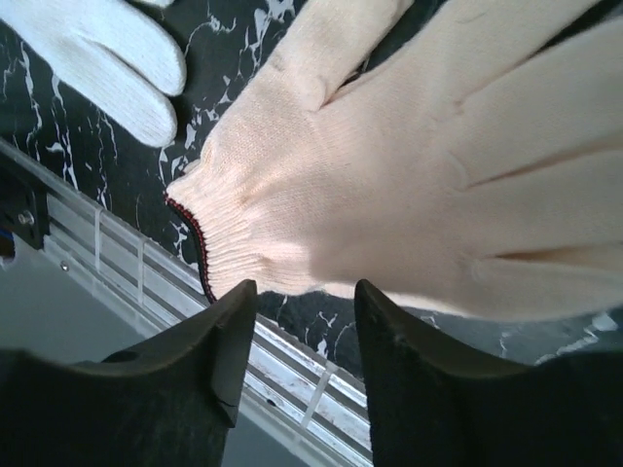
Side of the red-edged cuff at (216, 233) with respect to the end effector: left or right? left
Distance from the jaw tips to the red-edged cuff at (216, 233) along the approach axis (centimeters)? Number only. 5.1
